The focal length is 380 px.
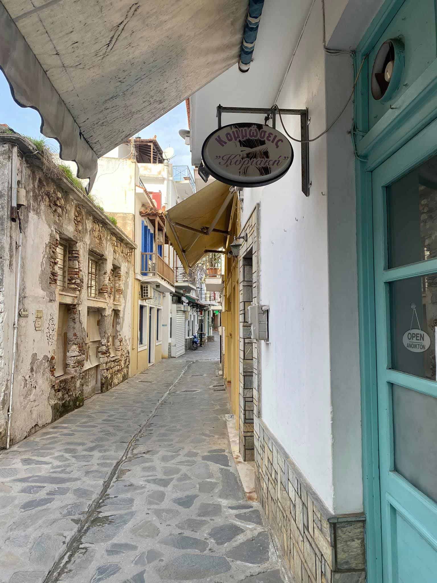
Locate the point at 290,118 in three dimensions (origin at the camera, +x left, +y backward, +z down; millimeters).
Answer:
(-551, -2926, -1318)

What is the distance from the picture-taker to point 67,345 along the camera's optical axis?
28.4 feet

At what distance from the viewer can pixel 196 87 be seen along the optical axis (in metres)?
3.23

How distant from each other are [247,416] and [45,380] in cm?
401

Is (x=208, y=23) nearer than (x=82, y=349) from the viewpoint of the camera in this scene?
Yes

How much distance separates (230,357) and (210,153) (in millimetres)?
7071

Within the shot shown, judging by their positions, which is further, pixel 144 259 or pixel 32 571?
pixel 144 259

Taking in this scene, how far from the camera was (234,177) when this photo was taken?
241 cm

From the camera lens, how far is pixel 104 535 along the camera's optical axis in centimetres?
332

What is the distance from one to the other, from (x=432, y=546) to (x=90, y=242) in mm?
9399

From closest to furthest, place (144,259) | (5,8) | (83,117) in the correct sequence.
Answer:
(5,8), (83,117), (144,259)

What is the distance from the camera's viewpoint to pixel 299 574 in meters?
2.45

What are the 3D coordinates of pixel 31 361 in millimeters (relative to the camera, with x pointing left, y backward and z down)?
(3161, -6465, 1174)

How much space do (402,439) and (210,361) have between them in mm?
18436

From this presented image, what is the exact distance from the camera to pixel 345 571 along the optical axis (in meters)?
1.88

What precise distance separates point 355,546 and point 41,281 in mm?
6445

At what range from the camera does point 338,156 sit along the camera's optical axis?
2033 millimetres

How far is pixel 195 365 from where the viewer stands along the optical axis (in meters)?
18.0

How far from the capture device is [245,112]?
8.44ft

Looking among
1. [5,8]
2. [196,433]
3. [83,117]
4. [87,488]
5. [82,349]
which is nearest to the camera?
[5,8]

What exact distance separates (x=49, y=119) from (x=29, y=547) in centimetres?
327

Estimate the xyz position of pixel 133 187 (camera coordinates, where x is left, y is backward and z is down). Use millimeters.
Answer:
(3102, -13945, -3796)

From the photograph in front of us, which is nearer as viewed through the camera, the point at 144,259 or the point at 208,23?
the point at 208,23
